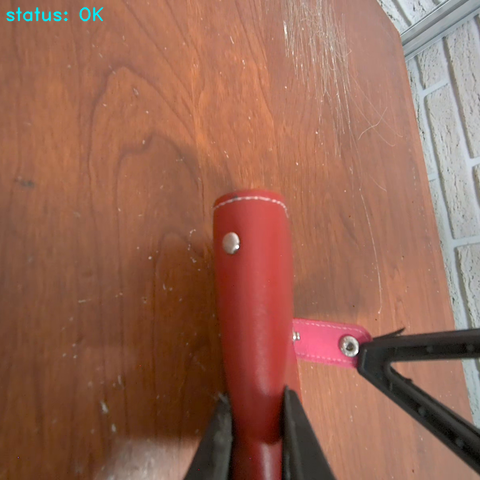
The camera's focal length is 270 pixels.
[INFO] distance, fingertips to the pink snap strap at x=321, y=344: 6 centimeters
